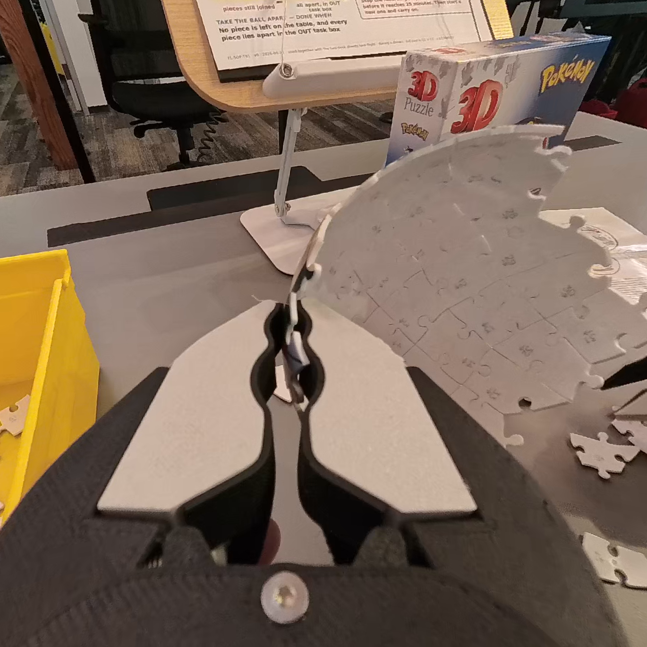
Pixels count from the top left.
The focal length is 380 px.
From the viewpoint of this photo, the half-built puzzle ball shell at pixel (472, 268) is 18 cm away.
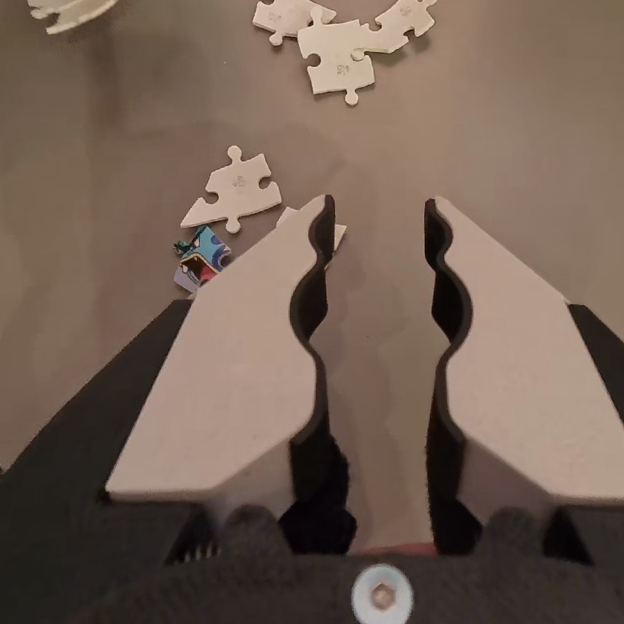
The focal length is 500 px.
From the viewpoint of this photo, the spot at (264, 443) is 7 cm away.
